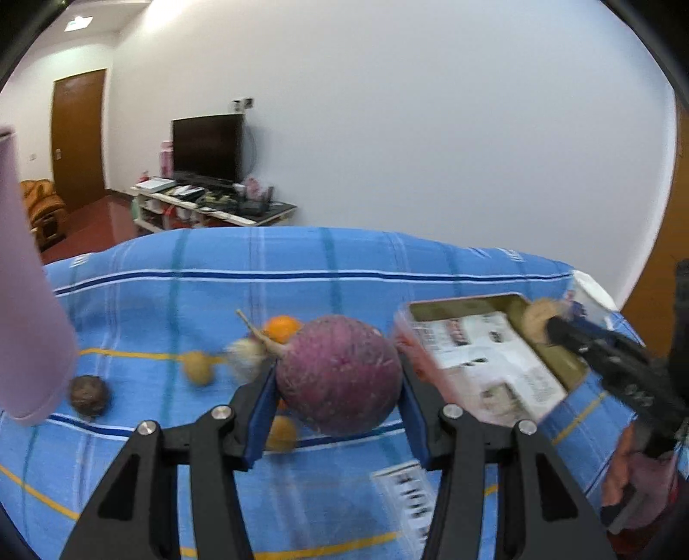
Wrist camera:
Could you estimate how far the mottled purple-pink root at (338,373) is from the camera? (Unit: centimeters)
about 8.9cm
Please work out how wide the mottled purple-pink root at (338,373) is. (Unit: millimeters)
about 49mm
